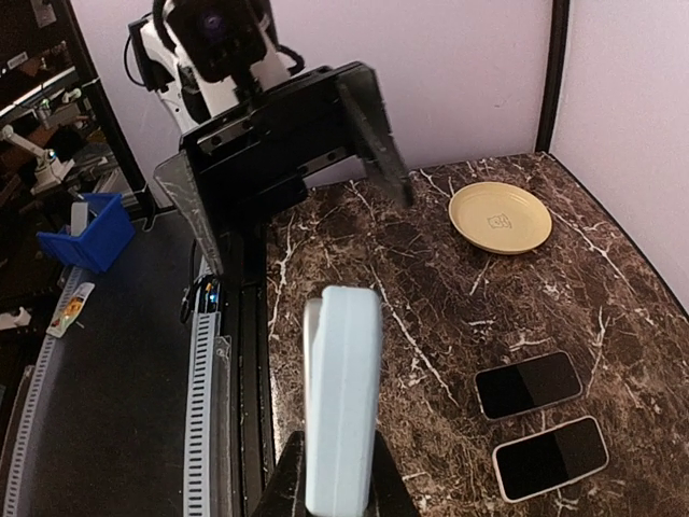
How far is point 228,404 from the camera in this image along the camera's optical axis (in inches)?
18.66

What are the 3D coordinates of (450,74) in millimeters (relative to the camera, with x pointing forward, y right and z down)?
(713, 254, -404)

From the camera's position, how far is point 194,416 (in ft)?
1.520

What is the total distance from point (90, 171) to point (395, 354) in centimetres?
115.1

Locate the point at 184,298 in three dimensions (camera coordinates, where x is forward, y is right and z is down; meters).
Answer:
(0.620, -0.267, 0.070)

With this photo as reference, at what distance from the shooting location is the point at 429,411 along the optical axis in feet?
1.422

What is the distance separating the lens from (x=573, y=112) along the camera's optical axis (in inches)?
27.71

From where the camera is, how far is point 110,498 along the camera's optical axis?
376 millimetres

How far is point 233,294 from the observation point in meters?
0.616

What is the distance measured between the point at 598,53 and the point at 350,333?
86.2 centimetres

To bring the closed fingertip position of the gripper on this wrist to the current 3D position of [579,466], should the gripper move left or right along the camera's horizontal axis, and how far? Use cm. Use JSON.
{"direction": "right", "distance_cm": 29.6}

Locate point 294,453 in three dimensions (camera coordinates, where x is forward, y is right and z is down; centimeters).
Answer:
(8.0, -1.0, 4.6)

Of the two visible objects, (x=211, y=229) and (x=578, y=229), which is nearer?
(x=211, y=229)

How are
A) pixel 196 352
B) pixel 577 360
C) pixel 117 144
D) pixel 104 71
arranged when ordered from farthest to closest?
pixel 117 144 > pixel 104 71 > pixel 196 352 > pixel 577 360

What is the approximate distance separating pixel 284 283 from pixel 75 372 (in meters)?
0.422

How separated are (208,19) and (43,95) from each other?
861mm

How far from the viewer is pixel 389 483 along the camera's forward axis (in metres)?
0.070

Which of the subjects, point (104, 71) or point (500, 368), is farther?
point (104, 71)

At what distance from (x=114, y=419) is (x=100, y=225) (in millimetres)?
407

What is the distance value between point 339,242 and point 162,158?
451mm

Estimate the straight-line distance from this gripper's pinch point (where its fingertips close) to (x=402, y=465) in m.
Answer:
0.364

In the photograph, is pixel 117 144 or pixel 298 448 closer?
pixel 298 448

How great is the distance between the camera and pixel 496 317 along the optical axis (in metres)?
0.515

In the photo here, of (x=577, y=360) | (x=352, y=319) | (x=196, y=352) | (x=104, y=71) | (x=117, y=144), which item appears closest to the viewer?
(x=352, y=319)

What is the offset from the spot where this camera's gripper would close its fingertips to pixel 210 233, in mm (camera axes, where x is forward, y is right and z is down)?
(61, -54, -63)

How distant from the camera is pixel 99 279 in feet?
2.272

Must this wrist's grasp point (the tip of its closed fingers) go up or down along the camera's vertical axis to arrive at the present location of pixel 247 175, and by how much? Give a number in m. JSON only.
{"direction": "up", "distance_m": 0.101}
